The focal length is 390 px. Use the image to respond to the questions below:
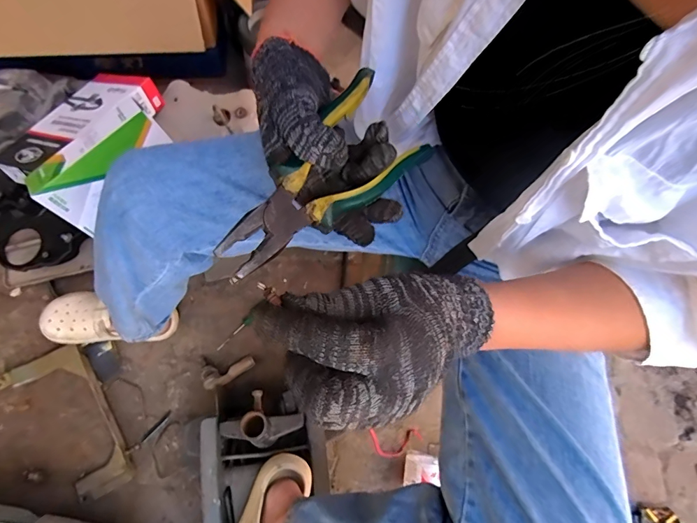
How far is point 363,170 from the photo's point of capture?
306 millimetres

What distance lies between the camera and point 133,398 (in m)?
0.805

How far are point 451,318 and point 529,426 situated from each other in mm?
235

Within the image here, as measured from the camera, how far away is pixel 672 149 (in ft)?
0.697

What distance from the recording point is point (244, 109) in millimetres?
878

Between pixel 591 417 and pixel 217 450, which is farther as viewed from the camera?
pixel 217 450

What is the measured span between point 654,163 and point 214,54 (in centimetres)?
105.9

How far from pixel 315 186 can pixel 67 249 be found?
770mm

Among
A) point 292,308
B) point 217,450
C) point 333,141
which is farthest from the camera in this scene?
point 217,450

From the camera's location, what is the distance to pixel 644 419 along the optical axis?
2.990 feet

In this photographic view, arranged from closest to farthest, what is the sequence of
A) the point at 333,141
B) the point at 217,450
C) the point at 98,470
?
the point at 333,141
the point at 217,450
the point at 98,470

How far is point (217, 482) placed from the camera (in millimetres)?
657

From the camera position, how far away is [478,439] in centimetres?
42.3

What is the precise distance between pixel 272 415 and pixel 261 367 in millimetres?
165

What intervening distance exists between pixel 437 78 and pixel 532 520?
378 millimetres

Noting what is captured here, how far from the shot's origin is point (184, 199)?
0.461 m

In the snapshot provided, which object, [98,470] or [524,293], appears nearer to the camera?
[524,293]

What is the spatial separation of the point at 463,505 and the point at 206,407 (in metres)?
0.595

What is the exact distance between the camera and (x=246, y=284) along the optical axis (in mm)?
884

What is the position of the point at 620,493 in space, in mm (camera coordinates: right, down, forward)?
(245, 211, 375)

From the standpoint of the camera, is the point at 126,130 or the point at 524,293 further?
the point at 126,130

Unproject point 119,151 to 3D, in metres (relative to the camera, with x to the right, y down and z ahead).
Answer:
(-0.420, -0.201, 0.694)

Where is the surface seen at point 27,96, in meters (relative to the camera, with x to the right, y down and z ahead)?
(-0.678, -0.349, 0.789)
